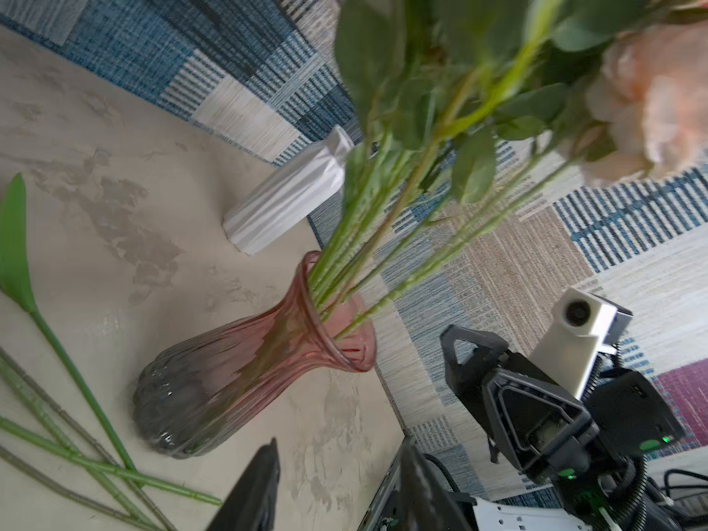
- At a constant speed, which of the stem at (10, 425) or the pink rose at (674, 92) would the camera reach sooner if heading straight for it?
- The pink rose
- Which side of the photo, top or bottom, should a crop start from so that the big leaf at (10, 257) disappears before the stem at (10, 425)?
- Top
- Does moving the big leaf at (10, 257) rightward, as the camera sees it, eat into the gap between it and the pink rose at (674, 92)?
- Yes
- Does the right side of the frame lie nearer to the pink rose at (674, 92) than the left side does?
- Yes
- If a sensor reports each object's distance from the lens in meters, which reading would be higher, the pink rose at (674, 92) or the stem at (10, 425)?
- The stem
